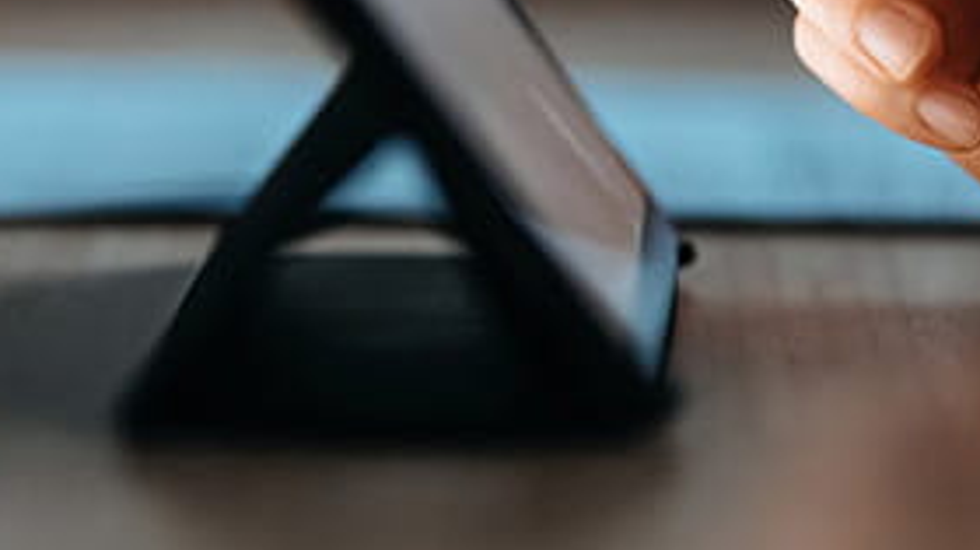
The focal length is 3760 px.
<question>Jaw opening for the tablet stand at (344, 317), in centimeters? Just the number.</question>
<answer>6.9</answer>
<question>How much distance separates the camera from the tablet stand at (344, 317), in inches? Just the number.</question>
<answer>24.1</answer>
